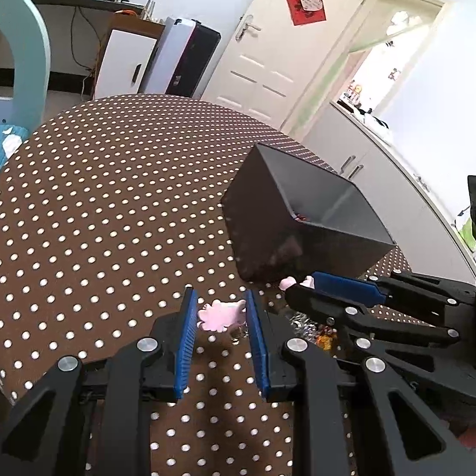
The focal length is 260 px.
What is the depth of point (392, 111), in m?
1.329
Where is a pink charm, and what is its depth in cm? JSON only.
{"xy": [222, 317], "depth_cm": 13.1}
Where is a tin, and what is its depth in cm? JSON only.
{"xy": [264, 214], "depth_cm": 18.1}
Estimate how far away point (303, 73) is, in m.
1.948
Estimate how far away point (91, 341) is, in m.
0.118
